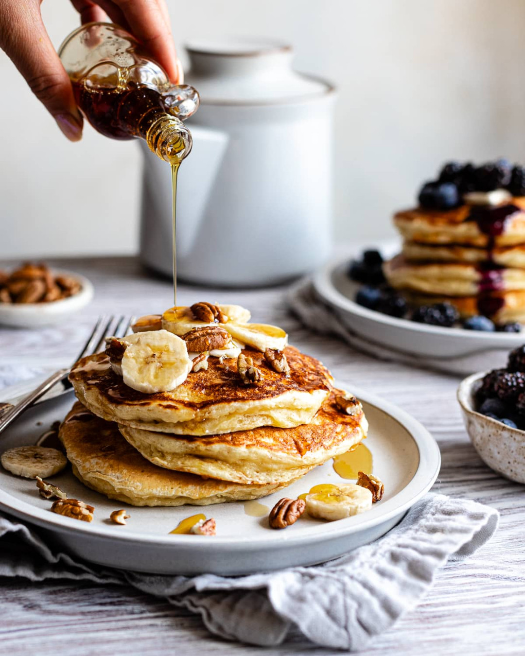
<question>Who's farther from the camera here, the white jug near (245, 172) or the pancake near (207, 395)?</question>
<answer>white jug</answer>
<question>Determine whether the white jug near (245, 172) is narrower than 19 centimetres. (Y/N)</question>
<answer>Y</answer>
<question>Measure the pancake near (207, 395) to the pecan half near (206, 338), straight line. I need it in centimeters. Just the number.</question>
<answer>3.5</answer>
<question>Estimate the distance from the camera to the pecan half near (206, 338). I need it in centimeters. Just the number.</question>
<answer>56.7</answer>
